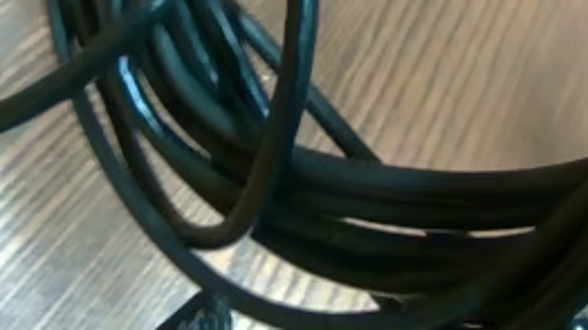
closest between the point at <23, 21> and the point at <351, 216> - the point at <351, 216>
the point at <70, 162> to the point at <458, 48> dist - 19.2 cm
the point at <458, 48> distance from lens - 35.4 cm
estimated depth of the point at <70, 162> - 25.9 cm
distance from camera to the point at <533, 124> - 37.4 cm
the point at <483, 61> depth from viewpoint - 36.1 cm
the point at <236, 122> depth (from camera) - 12.5 cm
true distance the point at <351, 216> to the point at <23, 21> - 18.3 cm
